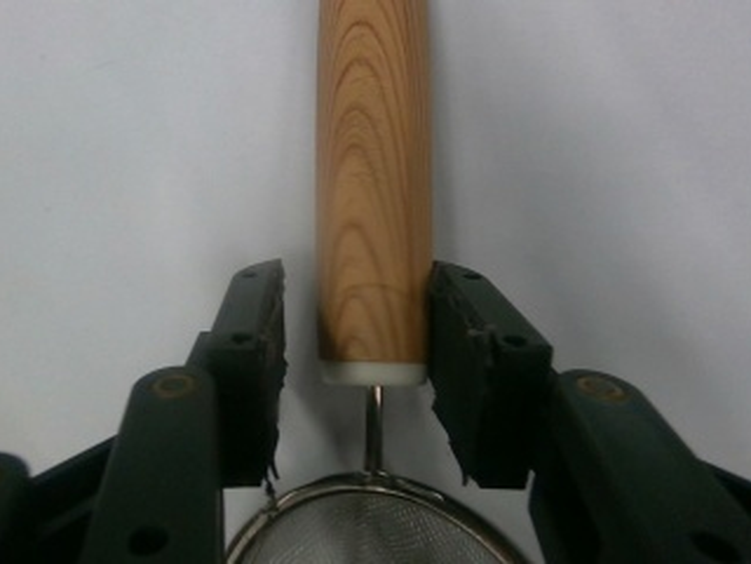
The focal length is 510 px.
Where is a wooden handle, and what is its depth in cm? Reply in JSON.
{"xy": [371, 135], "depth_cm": 8.9}
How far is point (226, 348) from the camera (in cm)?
7.1
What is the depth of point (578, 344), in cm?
11.7
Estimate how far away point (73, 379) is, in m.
0.120
